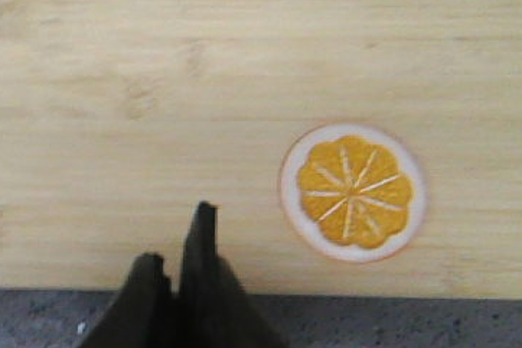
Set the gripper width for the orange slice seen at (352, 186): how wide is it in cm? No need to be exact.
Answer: 6
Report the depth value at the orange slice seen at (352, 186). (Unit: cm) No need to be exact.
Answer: 29
